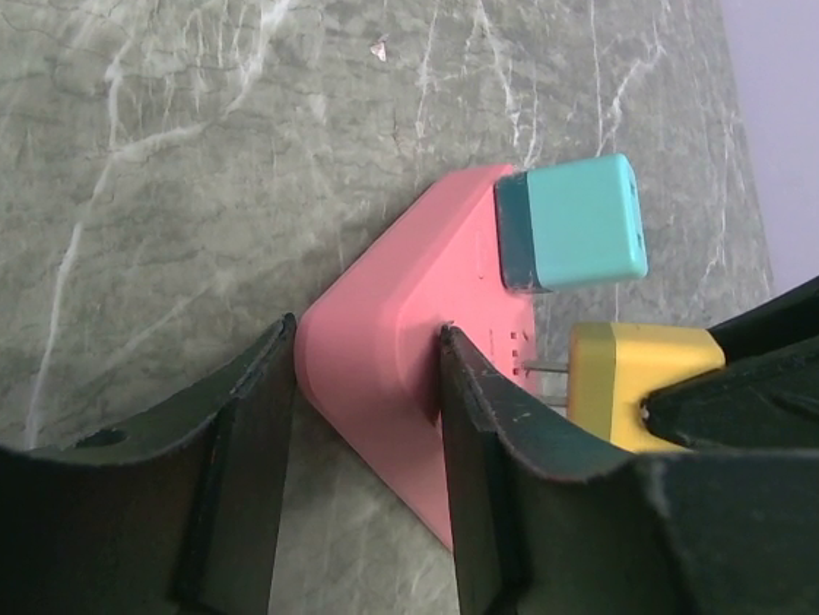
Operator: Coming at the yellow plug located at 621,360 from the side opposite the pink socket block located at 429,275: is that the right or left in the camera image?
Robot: right
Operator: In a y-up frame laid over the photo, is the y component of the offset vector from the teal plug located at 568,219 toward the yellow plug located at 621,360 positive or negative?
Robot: negative
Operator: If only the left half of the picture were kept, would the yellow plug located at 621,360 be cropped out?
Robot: yes
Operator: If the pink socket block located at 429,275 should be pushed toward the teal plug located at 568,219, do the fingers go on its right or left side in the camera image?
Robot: left
